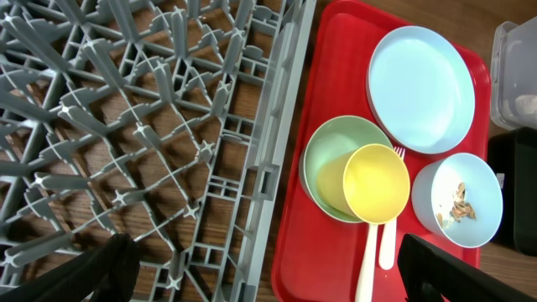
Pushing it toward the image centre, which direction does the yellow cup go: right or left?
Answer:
left
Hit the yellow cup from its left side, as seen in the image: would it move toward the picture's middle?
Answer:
no
